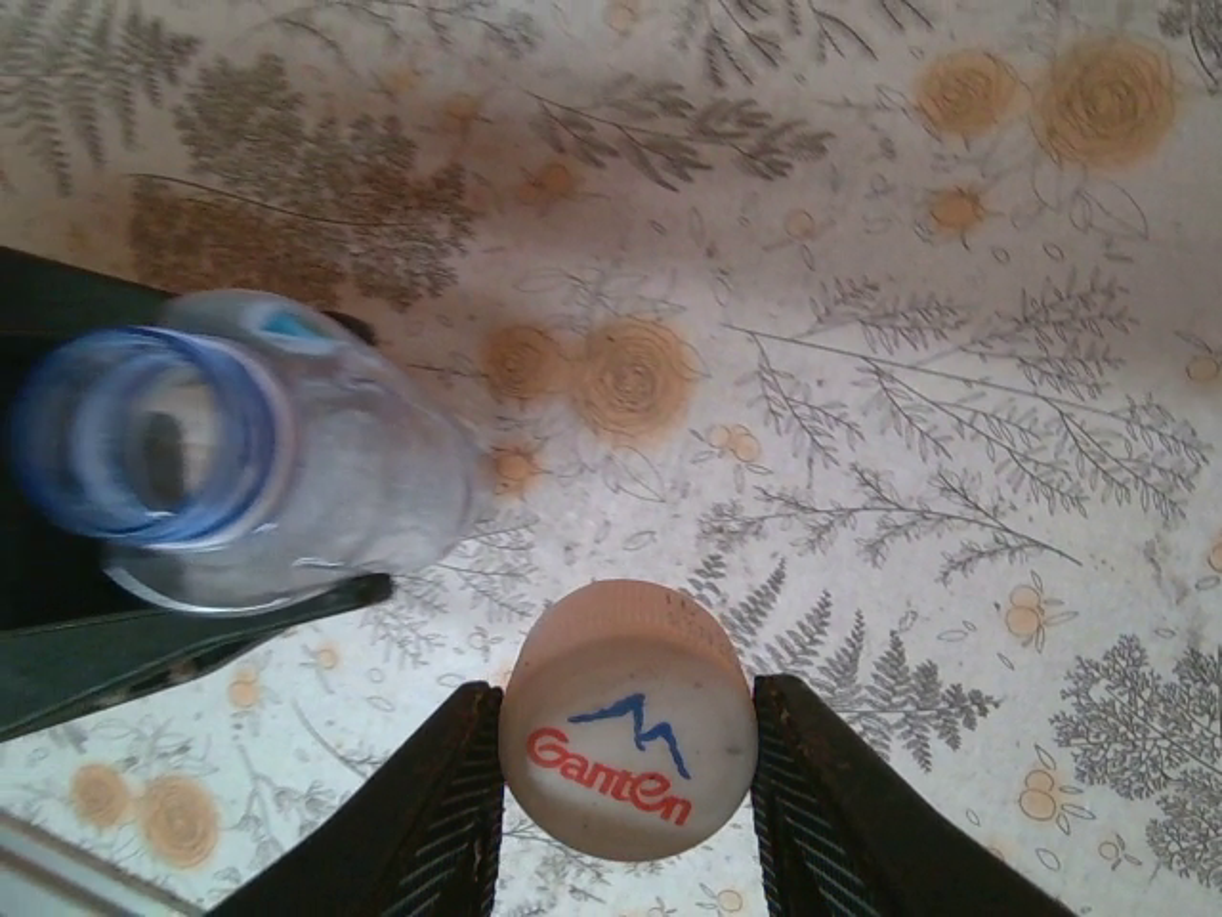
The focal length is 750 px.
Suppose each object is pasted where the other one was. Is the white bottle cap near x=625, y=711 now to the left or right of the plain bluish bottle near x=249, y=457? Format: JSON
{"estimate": "left"}

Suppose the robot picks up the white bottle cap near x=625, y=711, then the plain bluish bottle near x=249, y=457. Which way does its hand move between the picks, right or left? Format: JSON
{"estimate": "left"}

